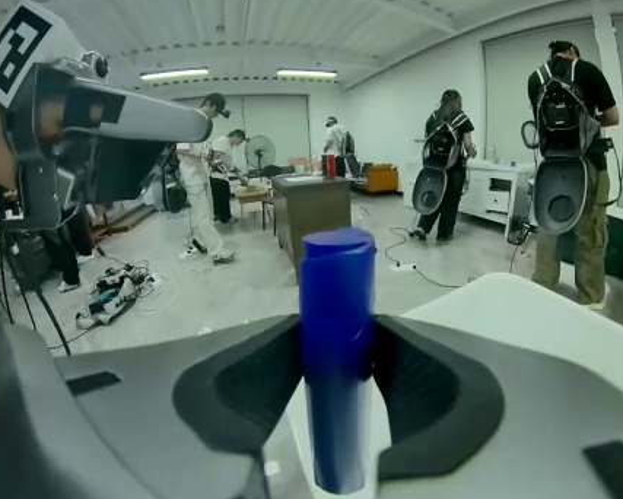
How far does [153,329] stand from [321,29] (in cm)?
424.9

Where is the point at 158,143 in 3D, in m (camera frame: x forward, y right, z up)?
(0.128, -0.109, 0.068)

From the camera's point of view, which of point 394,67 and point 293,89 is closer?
point 394,67

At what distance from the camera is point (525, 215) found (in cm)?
190.2

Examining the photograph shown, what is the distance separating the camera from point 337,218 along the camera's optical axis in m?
1.616

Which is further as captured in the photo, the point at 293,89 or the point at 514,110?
the point at 293,89

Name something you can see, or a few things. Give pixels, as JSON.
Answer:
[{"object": "bottle", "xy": [337, 353]}]

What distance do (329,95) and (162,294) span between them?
5.341 meters

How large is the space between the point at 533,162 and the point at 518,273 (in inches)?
66.27

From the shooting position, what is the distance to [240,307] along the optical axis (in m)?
1.597

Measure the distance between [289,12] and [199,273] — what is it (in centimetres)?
343.2

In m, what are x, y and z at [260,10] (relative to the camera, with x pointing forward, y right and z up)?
(1.852, -0.795, 3.041)

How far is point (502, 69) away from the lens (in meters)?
1.650

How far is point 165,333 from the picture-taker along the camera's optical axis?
1349mm

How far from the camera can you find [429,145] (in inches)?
72.83

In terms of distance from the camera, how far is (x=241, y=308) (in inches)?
62.53

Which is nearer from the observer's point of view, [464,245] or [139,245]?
[464,245]

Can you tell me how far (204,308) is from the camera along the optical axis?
1597mm
